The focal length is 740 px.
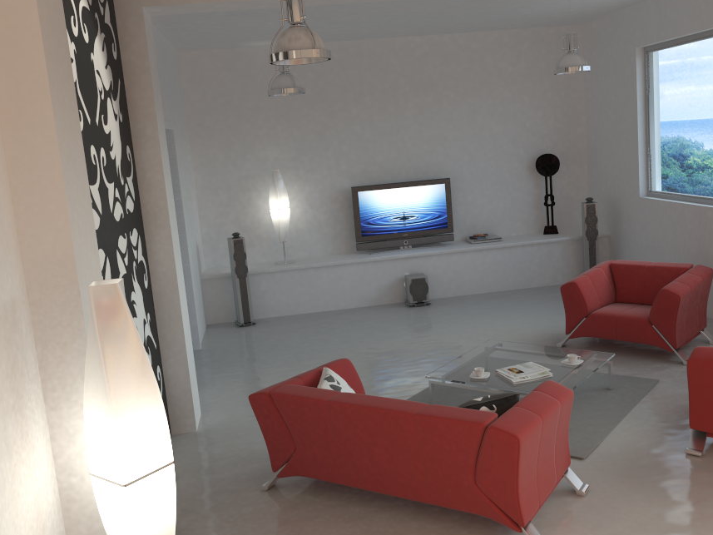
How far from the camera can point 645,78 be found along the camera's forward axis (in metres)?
8.82

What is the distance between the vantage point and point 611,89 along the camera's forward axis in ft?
31.1

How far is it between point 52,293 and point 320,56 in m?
2.16

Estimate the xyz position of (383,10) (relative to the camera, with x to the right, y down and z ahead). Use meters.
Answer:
(0.28, -2.68, 7.63)

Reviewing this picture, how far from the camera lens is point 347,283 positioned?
31.9ft

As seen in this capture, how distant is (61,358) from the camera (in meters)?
2.99

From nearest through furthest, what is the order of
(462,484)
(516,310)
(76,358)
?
(76,358)
(462,484)
(516,310)

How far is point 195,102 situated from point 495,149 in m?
4.14

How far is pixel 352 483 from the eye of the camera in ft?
14.6

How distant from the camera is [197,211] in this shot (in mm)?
9850

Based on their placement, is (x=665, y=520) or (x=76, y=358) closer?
(x=76, y=358)

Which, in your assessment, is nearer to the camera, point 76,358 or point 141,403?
point 141,403

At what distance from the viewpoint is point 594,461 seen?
484cm

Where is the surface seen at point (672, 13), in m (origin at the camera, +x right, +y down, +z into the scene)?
(3.44, -2.76, 7.91)

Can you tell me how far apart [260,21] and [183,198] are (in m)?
2.16

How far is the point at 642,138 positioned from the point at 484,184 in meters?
2.24

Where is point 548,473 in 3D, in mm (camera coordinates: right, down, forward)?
(1093, 1173, 4196)

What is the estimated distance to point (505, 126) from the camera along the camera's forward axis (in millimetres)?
10248

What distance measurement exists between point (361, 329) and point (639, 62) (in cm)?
464

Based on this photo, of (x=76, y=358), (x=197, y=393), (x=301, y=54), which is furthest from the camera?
(x=197, y=393)

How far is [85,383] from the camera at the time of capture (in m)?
2.78

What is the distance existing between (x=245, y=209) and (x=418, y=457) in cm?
648

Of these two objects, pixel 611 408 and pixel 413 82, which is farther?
pixel 413 82
